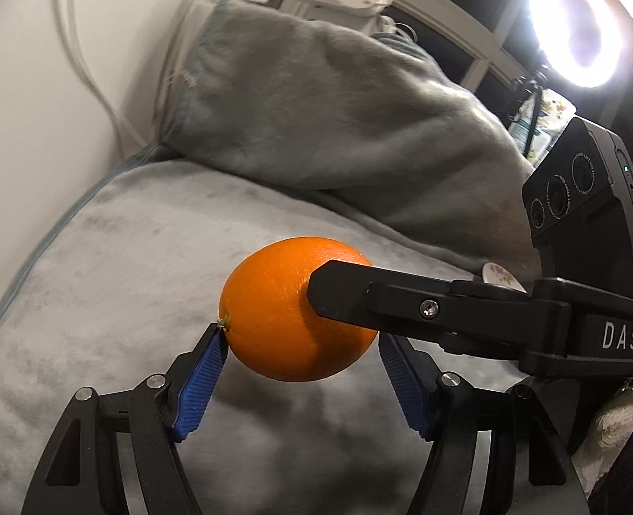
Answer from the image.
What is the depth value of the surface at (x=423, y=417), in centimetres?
approx. 6.4cm
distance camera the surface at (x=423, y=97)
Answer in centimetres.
approx. 22.0cm
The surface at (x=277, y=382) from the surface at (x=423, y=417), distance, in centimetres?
approx. 10.9cm
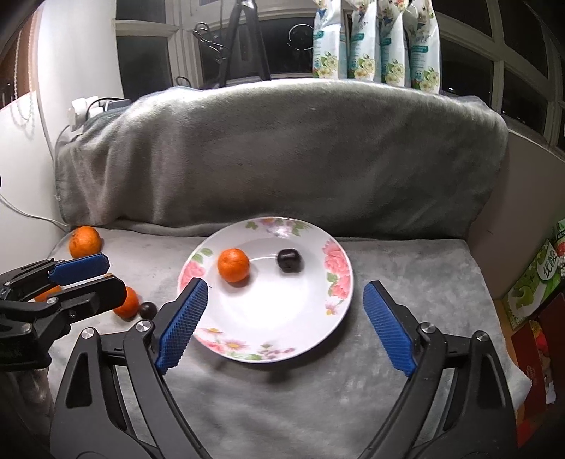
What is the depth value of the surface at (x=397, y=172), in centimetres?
approx. 21.8cm
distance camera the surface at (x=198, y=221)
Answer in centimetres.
approx. 31.1cm
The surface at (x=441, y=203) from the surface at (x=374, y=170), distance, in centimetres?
approx. 10.8cm
